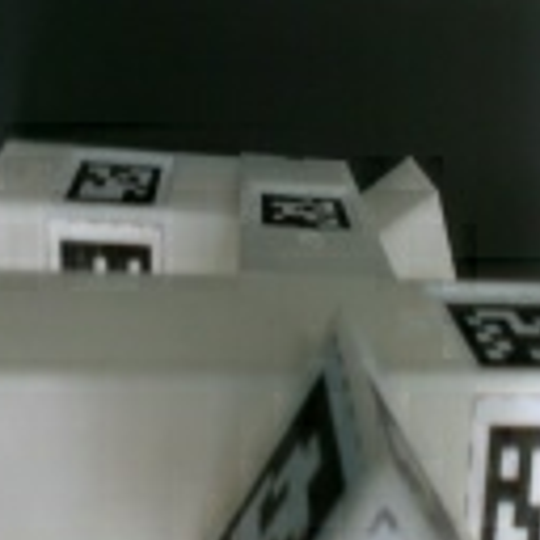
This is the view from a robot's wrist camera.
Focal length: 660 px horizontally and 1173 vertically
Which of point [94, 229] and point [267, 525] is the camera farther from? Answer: Point [94, 229] is more distant.
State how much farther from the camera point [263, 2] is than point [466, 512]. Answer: It's 87 mm farther away.
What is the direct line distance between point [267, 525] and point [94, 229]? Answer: Somewhere around 92 mm.
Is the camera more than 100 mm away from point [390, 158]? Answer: yes
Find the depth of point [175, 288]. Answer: Its depth is about 113 mm.
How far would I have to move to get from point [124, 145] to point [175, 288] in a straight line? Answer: Estimated: 83 mm.
